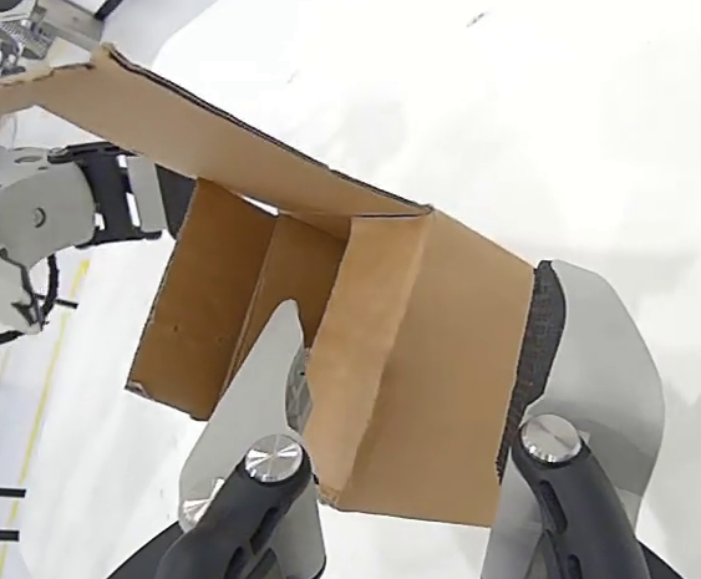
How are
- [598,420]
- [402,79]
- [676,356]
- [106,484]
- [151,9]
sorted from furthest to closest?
[151,9], [106,484], [402,79], [676,356], [598,420]

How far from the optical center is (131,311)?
569 mm

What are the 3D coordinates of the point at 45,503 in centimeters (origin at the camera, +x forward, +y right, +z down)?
(62.5, -30.8, 21.7)

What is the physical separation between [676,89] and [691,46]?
0.015 metres

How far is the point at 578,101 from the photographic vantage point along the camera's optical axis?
0.720 feet

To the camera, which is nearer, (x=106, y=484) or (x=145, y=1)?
(x=106, y=484)

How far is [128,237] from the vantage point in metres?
0.307

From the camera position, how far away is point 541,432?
84mm

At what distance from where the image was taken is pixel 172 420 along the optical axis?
0.436 meters

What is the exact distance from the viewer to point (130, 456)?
48.0cm

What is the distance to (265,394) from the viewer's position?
0.340 ft

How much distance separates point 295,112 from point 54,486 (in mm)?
454

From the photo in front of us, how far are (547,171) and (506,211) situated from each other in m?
0.023

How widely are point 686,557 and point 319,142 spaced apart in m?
0.298

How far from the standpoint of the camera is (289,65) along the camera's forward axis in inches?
17.21

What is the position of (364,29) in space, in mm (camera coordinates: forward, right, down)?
(365, 4, -155)

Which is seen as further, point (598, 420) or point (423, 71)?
point (423, 71)

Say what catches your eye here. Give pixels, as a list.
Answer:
- cardboard (433,361)
